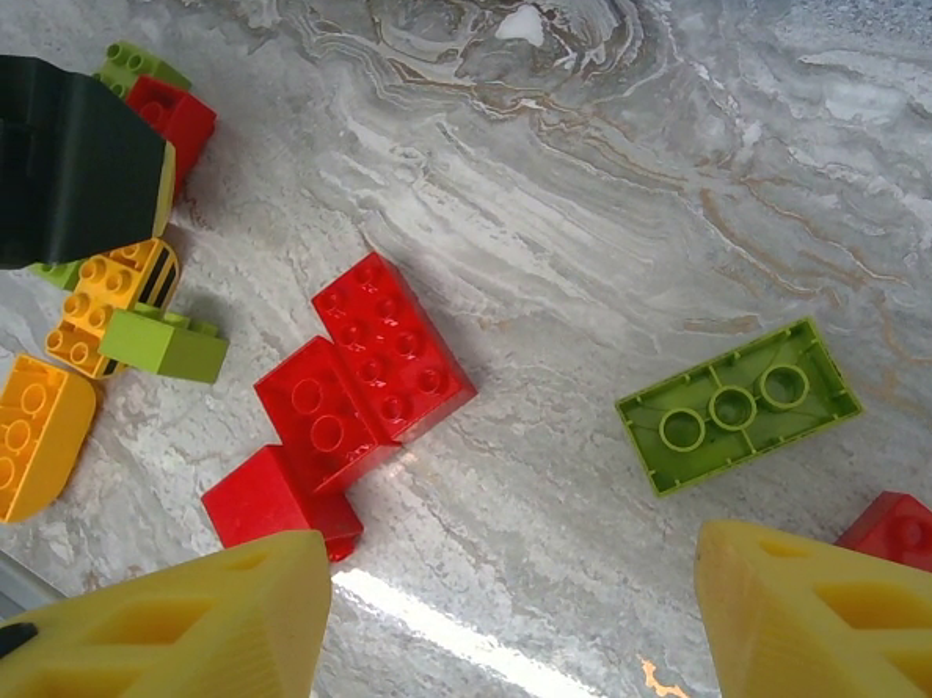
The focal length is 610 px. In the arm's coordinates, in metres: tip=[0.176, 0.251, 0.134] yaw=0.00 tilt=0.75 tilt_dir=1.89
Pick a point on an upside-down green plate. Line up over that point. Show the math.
Upside-down green plate: pixel (738, 407)
Spot straight below the gripper: (612, 517)
Gap right in the picture ≈ 0.041 m
Gap up in the picture ≈ 0.032 m
Picture right, in the arm's axes = (cos(yaw), sin(yaw)) = (cos(0.00), sin(0.00)) = (1.000, 0.000)
Picture up, in the arm's axes = (-sin(yaw), cos(yaw)) = (0.000, 1.000)
Move = gap right × picture right + gap up × picture up = 0.041 × (1.000, 0.000) + 0.032 × (0.000, 1.000) = (0.041, 0.032) m
New position = tip + move = (0.176, 0.251) + (0.041, 0.032) = (0.217, 0.283) m
Distance to move = √(0.041² + 0.032²) = 0.052 m
Already lined up (within 0.02 m)? 0.052 ≥ 0.02, so no
